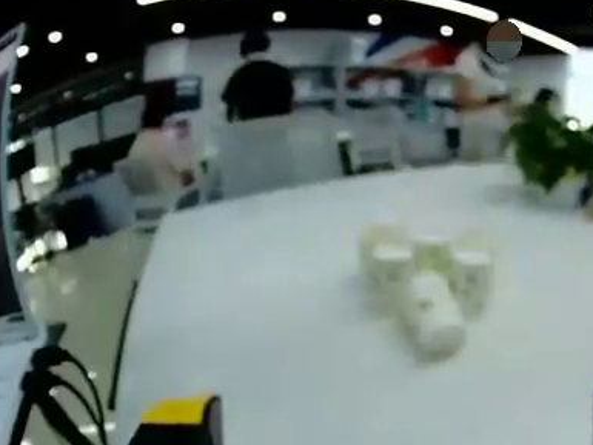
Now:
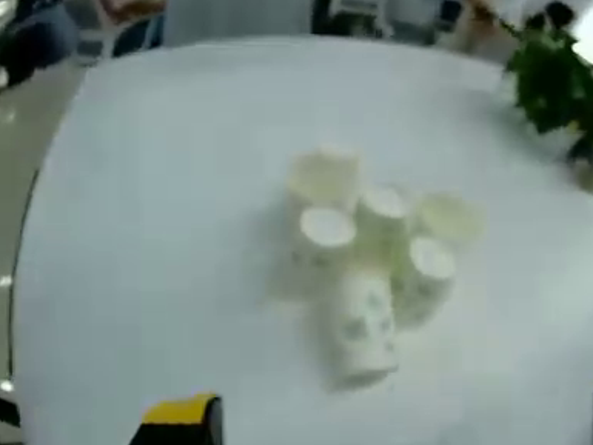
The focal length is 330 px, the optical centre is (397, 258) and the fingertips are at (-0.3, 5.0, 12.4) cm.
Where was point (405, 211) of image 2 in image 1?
[448, 239]
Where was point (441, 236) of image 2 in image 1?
[476, 247]
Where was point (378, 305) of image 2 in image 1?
[439, 288]
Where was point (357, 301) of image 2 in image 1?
[422, 288]
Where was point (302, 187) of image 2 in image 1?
[368, 240]
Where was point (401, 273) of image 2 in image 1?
[452, 274]
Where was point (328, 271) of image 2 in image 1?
[399, 283]
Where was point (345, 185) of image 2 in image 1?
[399, 236]
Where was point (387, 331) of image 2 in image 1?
[450, 303]
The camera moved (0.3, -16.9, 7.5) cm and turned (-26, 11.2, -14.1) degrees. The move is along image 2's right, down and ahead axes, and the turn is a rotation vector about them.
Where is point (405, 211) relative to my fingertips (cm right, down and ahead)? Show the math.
In image 1: (448, 239)
Lens distortion: small
With the camera's turn undone = (448, 239) rotated by (26, -11.2, 14.1) degrees = (409, 83)
Disparity in y = 83 - 211 = -128 px
Pixels from centre = 83 - 258 = -175 px
Depth = (focal length * move down - pixels from centre * move ahead) / disparity = (330 * (-16.9) - (-175) * 7.5) / (-128) = (-5577 - (-1312.5)) / (-128) = -4264.5 / (-128) = 33.3 cm
Right of the camera = (x - centre x) * depth / focal length = (405 - 397) * 33.3 / 330 = 0.8 cm
Down from the camera = (y - centre y) * depth / focal length = (211 - 258) * 33.3 / 330 = -4.7 cm
Offset = (right, down, depth) - fingertips = (0.8, -4.7, 33.3) - (-0.3, 5.0, 12.4) = (1.1, -9.7, 20.9) cm
Between the fingers? no
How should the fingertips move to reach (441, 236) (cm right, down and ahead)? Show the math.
In image 1: (476, 247)
Lens distortion: small
With the camera's turn undone = (476, 247) rotated by (26, -11.2, 14.1) degrees = (435, 102)
Disparity in y = 102 - 236 = -134 px
Pixels from centre = 102 - 258 = -156 px
Depth = (focal length * move down - pixels from centre * move ahead) / disparity = (330 * (-16.9) - (-156) * 7.5) / (-134) = (-5577 - (-1170)) / (-134) = -4407 / (-134) = 32.9 cm
Right of the camera = (x - centre x) * depth / focal length = (441 - 397) * 32.9 / 330 = 4.4 cm
Down from the camera = (y - centre y) * depth / focal length = (236 - 258) * 32.9 / 330 = -2.2 cm
Offset = (right, down, depth) - fingertips = (4.4, -2.2, 32.9) - (-0.3, 5.0, 12.4) = (4.7, -7.2, 20.5) cm
Between the fingers? no
